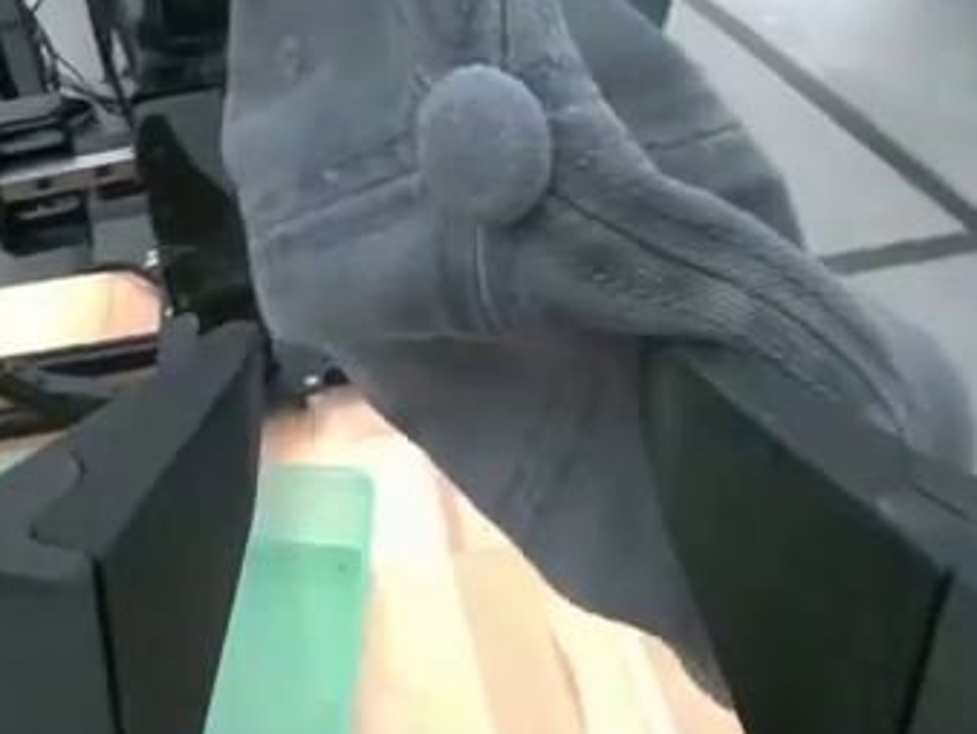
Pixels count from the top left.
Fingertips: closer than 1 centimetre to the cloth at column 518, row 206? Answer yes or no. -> No
